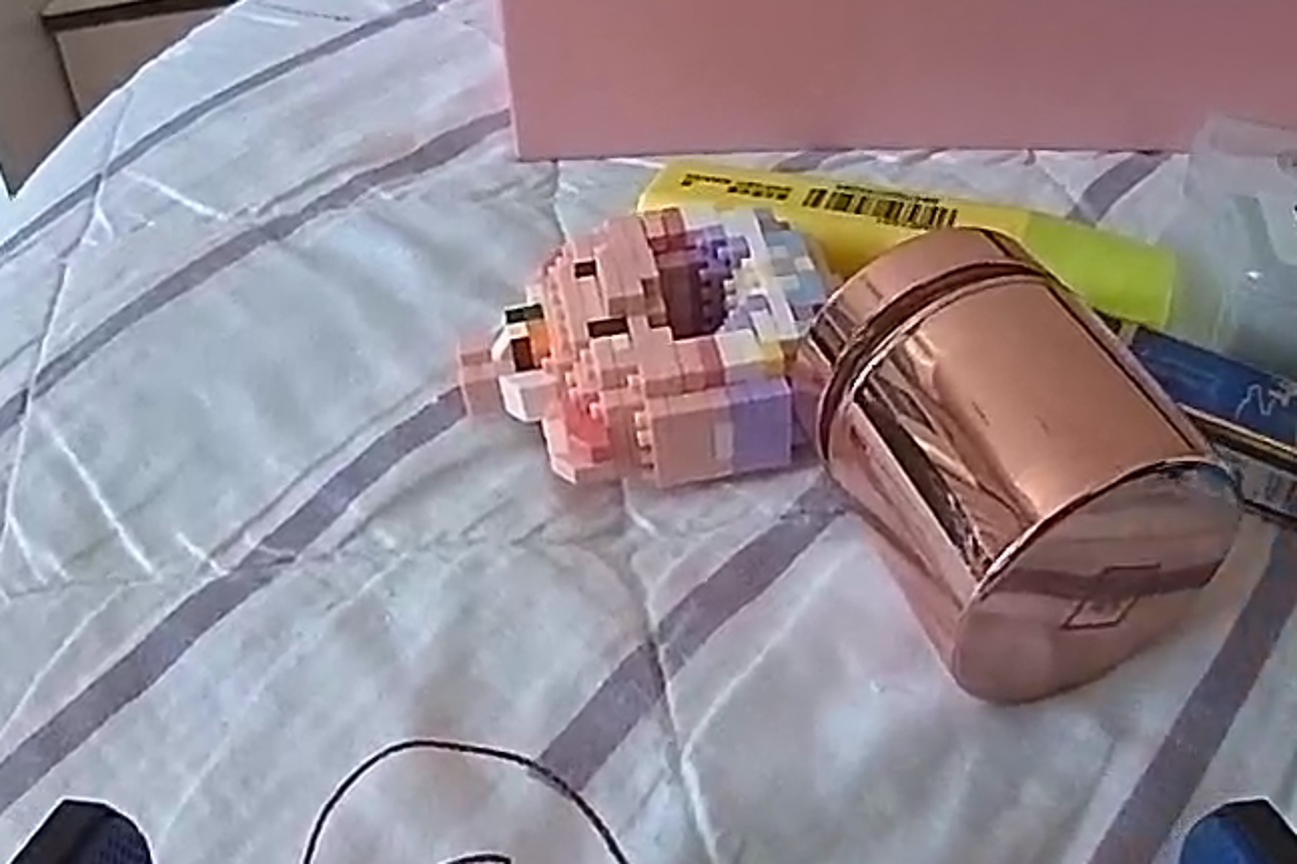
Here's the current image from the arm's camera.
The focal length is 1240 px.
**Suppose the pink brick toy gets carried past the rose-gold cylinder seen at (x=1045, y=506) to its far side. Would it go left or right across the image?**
Right.

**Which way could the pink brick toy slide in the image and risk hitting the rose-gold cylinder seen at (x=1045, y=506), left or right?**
Right.

